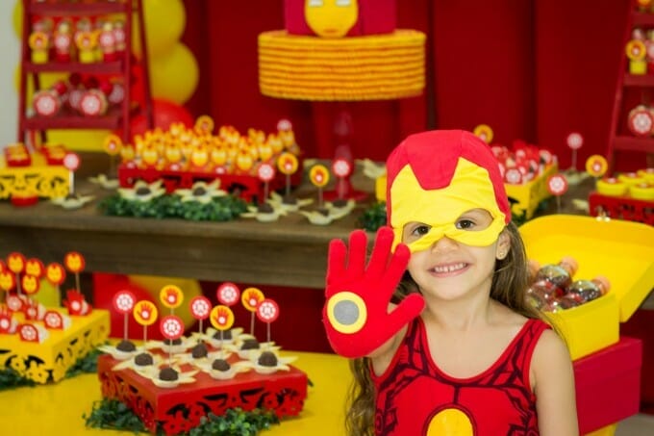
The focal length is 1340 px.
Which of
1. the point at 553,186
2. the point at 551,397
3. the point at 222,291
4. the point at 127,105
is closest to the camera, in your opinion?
the point at 551,397

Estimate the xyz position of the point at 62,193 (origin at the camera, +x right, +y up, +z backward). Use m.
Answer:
(-0.70, 0.06, -3.54)

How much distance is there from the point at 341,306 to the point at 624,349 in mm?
738

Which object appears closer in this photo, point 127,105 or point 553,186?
point 553,186

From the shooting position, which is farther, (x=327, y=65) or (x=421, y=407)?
(x=327, y=65)

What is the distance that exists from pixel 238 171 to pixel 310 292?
3.26 ft

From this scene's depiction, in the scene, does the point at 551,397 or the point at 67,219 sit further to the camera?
the point at 67,219

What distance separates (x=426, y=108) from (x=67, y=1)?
3.58 feet

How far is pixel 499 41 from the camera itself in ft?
12.6

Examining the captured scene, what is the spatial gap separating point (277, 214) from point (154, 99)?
3.08 ft

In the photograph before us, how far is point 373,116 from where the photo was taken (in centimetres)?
409

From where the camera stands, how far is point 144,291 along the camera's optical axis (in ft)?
13.1

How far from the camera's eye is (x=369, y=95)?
325 cm

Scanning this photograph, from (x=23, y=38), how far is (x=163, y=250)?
34.9 inches

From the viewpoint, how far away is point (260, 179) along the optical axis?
3.38 m

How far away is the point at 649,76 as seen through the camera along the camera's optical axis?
328 cm

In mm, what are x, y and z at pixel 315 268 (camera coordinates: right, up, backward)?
(-27, -121, -3238)

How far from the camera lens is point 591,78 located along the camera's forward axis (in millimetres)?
3768

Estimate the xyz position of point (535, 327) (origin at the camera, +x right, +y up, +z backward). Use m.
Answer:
(0.29, -0.15, -1.86)

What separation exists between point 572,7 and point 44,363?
1912mm

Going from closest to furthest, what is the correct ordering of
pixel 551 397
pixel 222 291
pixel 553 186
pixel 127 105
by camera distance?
pixel 551 397, pixel 222 291, pixel 553 186, pixel 127 105

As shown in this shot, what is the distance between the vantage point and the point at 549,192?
11.1ft

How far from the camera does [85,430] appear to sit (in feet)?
7.50
